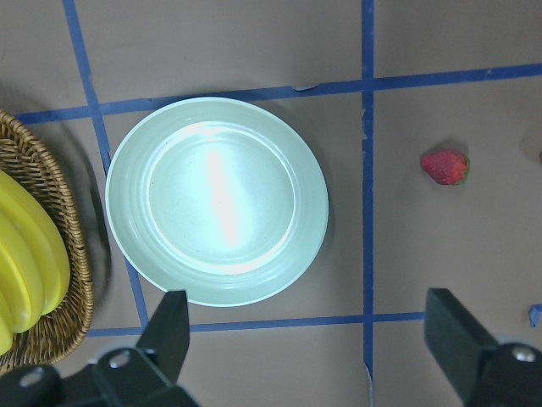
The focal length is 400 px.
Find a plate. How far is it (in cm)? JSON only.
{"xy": [217, 192], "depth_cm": 36.3}
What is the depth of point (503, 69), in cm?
32.5
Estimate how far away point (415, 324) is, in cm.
41.6
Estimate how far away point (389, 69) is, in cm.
32.8
